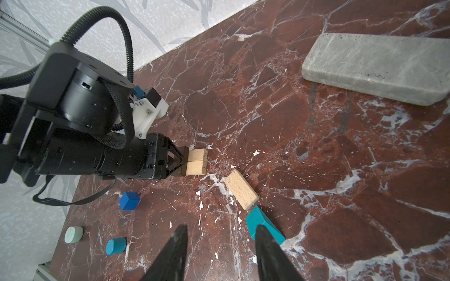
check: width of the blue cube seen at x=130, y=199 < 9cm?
yes
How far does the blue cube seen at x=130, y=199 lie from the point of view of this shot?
38.4cm
